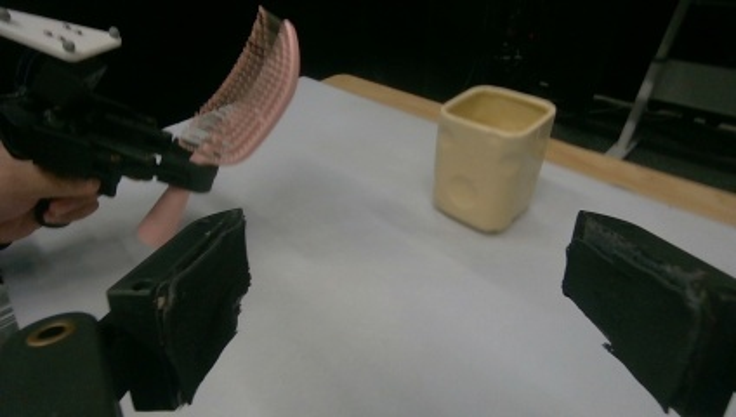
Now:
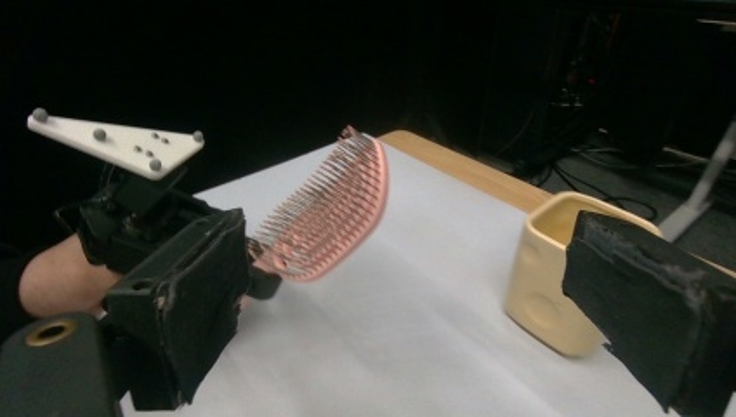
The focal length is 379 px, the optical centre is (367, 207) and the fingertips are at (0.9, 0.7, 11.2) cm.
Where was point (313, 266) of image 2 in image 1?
[241, 146]
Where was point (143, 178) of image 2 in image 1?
[56, 59]
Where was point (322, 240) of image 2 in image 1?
[245, 118]
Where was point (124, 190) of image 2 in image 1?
[38, 78]
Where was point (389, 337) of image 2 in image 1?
[329, 234]
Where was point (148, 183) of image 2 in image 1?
[63, 67]
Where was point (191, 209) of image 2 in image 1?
[119, 114]
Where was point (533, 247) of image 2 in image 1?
[449, 132]
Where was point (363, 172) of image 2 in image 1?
[278, 49]
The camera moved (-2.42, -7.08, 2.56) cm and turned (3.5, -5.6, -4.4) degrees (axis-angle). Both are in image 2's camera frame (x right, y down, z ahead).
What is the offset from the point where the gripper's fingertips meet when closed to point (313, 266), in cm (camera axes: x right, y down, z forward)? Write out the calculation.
Same point in image 1: (241, 146)
Lens distortion: small
Without the rotation = (241, 146) rotated by (-3.5, 5.6, 4.4) degrees = (286, 163)
Parallax in y = 163 - 266 = -103 px
Pixels from centre = 163 - 207 = -44 px
Depth = (focal length × move down - pixels from centre × move ahead) / parallax = (379 × (-7.08) - (-44) × 2.56) / (-103) = (-2683.32 - (-112.64)) / (-103) = -2570.68 / (-103) = 25.0 cm
Right of the camera = (x - centre x) × depth / focal length = (313 - 367) × 25.0 / 379 = -3.6 cm
Down from the camera = (y - centre y) × depth / focal length = (266 - 207) × 25.0 / 379 = 3.9 cm
From the fingertips = (right, down, depth) - fingertips = (-3.6, 3.9, 25.0) - (0.9, 0.7, 11.2) = (-4.5, 3.2, 13.8) cm
Would closing now pinch that exact spot? no
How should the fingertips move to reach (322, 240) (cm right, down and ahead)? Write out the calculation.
Same point in image 1: (245, 118)
Lens distortion: small
Without the rotation = (245, 118) rotated by (-3.5, 5.6, 4.4) degrees = (292, 137)
Parallax in y = 137 - 240 = -103 px
Pixels from centre = 137 - 207 = -70 px
Depth = (focal length × move down - pixels from centre × move ahead) / parallax = (379 × (-7.08) - (-70) × 2.56) / (-103) = (-2683.32 - (-179.2)) / (-103) = -2504.12 / (-103) = 24.3 cm
Right of the camera = (x - centre x) × depth / focal length = (322 - 367) × 24.3 / 379 = -2.9 cm
Down from the camera = (y - centre y) × depth / focal length = (240 - 207) × 24.3 / 379 = 2.1 cm
From the fingertips = (right, down, depth) - fingertips = (-2.9, 2.1, 24.3) - (0.9, 0.7, 11.2) = (-3.8, 1.4, 13.1) cm
Would closing now pinch that exact spot? no
